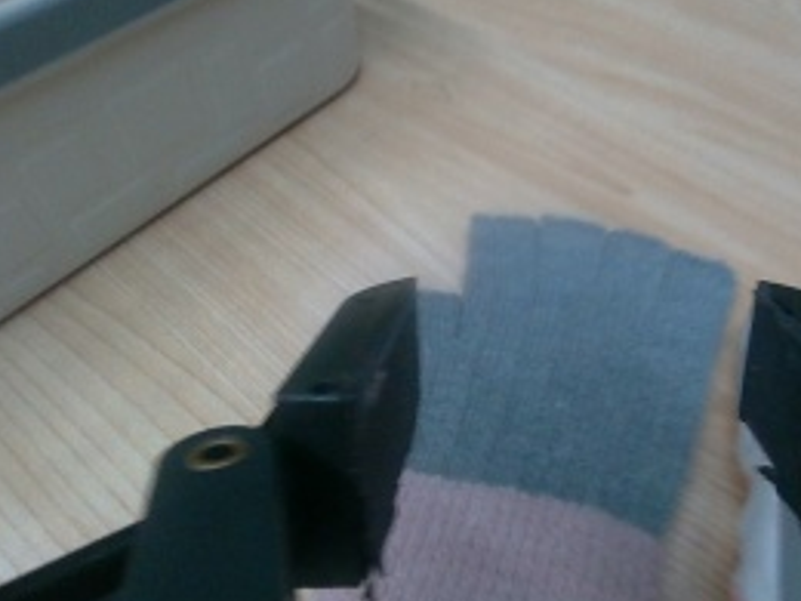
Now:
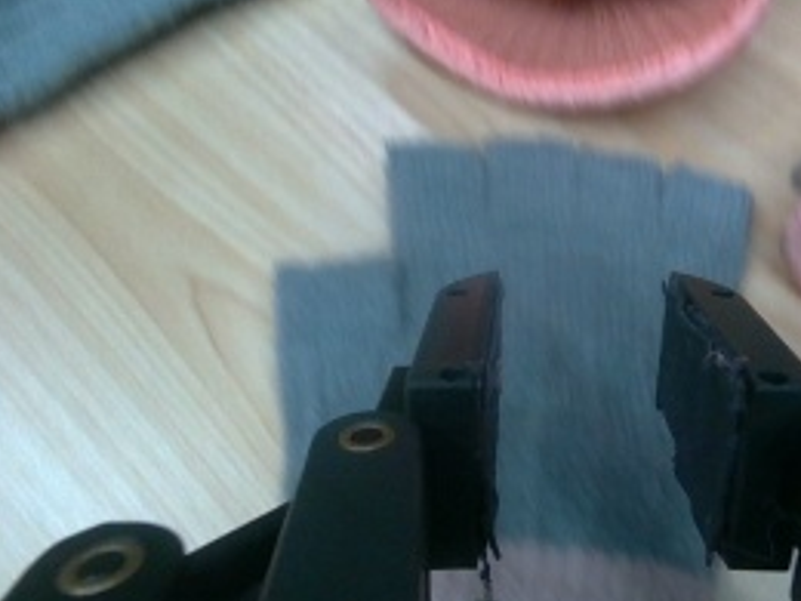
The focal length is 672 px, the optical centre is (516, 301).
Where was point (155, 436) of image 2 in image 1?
out of view
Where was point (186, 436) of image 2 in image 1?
out of view
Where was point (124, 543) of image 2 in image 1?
on the gripper
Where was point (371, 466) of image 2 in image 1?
on the gripper
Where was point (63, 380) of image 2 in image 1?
out of view
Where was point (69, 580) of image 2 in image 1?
on the gripper
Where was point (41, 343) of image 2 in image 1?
out of view
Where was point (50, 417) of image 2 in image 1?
out of view
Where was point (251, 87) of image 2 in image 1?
out of view
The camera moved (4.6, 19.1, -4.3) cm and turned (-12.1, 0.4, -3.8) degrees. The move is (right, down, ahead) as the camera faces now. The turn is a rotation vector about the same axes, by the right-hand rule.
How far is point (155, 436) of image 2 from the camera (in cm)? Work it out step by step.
Same point in image 1: out of view, so can't triangulate
Depth ≈ 14.8 cm
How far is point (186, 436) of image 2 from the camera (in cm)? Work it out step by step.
Same point in image 1: out of view, so can't triangulate
Depth ≈ 14.8 cm
